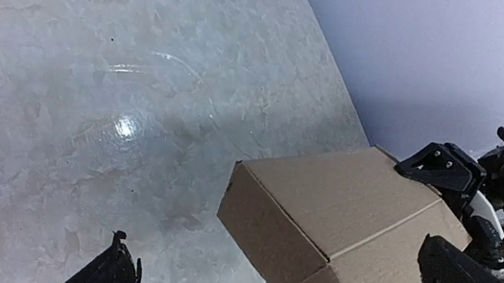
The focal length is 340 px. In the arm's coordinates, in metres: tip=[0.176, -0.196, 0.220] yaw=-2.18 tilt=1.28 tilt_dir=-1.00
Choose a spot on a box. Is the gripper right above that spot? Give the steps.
Box: pixel (332, 227)
Spot straight below the gripper: (60, 267)
Offset right in the image ≈ 0.094 m
Offset up in the image ≈ 0.033 m
Image right, in the arm's axes = (cos(yaw), sin(yaw)) = (cos(-2.18), sin(-2.18)) = (-0.572, -0.820)
Image up, in the arm's axes = (-sin(yaw), cos(yaw)) = (0.820, -0.572)
Move = offset right * image right + offset up * image up = 0.094 * (-0.572, -0.820) + 0.033 * (0.820, -0.572) = (-0.027, -0.096) m
Target = tip + move = (0.176, -0.196) + (-0.027, -0.096) = (0.149, -0.292) m
Length of the move = sqrt((-0.027)^2 + (-0.096)^2) = 0.100 m
Lined up (within 0.02 m)? 0.100 >= 0.02, so no
